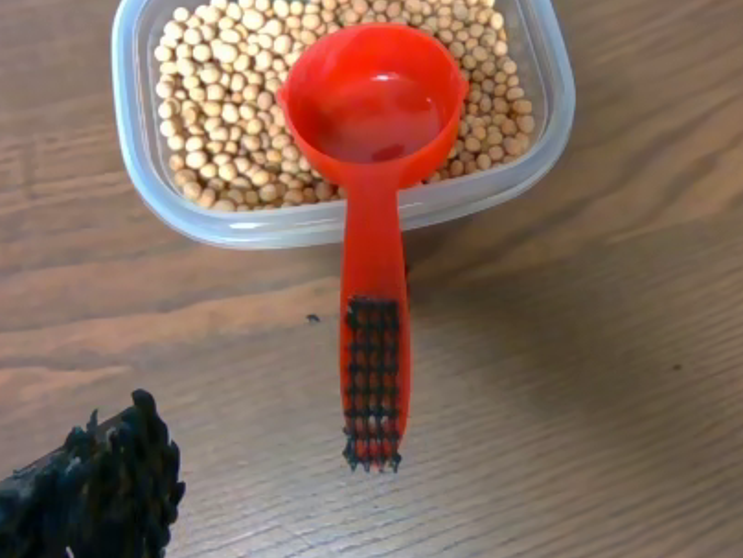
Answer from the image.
To line the gripper up with the scoop @ x=374, y=89, it should move 3.2 centimetres left and 2.4 centimetres up.
As far as I can tell, the scoop @ x=374, y=89 is 23.8 centimetres from the camera.
